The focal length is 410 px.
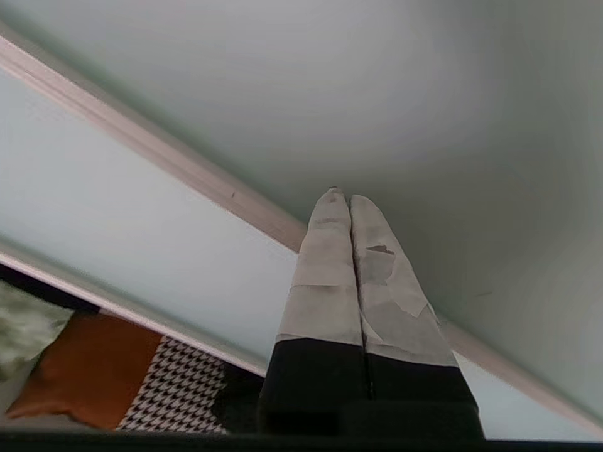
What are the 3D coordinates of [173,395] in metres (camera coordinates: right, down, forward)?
(-0.259, 0.345, 0.819)

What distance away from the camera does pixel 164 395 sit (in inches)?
31.88

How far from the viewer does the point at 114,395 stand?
29.76 inches

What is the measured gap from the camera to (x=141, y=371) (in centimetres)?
81.0

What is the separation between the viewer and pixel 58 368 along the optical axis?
0.763m

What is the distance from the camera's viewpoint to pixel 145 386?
0.799m

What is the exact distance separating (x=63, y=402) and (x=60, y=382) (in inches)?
1.44

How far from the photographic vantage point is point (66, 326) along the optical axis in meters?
0.789

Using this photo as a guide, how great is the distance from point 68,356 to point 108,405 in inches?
5.06

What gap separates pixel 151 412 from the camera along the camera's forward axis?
0.780 meters

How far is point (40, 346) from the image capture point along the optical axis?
2.569ft

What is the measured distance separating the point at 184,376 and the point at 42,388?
0.255 meters

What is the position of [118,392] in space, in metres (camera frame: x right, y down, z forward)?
(-0.345, 0.314, 0.761)

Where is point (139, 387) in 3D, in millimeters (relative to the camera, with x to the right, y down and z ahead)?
(-318, 317, 792)

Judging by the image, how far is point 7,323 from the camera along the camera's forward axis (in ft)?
2.538
